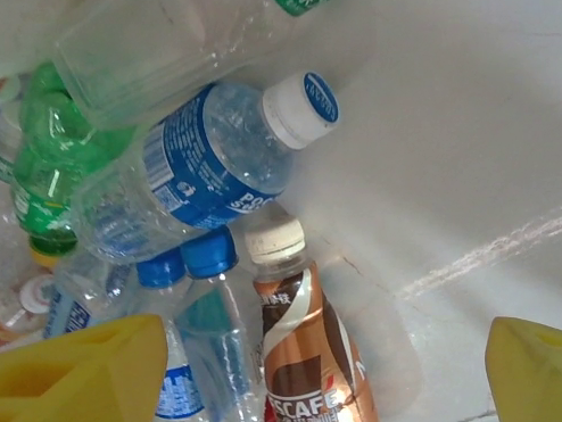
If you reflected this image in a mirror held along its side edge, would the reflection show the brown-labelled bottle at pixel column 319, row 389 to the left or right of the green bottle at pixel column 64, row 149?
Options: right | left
left
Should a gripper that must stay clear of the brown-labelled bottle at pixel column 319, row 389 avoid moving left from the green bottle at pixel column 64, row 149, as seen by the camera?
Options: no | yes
no
